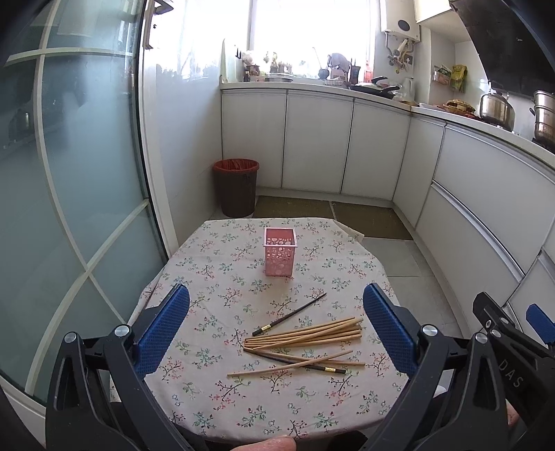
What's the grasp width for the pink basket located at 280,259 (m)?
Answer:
0.069 m
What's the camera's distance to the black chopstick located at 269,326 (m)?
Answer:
0.408 m
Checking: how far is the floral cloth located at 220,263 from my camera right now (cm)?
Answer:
56.1 cm
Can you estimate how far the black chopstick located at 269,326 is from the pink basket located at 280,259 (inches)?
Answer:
6.4 in
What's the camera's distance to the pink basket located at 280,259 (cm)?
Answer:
50.3 cm
